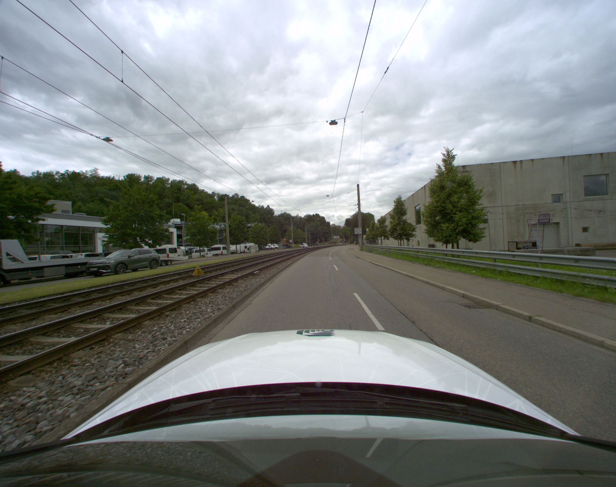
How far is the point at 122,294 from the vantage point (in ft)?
26.0

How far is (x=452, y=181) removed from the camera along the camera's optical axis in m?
14.4

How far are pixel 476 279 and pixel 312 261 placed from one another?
531 inches

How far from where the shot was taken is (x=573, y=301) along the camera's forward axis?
5136mm

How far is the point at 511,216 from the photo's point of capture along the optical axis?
62.6 ft

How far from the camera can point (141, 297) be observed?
6.69 m

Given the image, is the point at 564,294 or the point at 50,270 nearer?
the point at 564,294

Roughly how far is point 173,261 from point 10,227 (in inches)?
429

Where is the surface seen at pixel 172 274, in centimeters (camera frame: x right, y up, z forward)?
(-778, -177, 1286)

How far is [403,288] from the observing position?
774cm

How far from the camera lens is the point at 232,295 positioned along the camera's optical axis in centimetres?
643

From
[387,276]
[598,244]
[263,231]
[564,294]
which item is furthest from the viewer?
[263,231]

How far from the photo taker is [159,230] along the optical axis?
2585cm

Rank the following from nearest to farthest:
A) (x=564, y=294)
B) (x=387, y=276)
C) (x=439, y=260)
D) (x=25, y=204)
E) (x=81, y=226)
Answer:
(x=564, y=294) < (x=387, y=276) < (x=439, y=260) < (x=25, y=204) < (x=81, y=226)

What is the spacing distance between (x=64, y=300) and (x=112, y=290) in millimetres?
1517

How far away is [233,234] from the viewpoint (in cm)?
4841

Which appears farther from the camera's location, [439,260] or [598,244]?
[598,244]

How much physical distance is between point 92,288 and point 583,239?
3157 centimetres

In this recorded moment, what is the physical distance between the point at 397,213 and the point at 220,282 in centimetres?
2130

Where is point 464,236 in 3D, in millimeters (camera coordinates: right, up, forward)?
(9255, 356, 14063)

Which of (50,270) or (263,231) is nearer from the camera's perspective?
(50,270)

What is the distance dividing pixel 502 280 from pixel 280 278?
8171mm

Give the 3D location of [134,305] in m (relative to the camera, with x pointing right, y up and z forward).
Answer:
(-4.72, -1.66, 6.13)
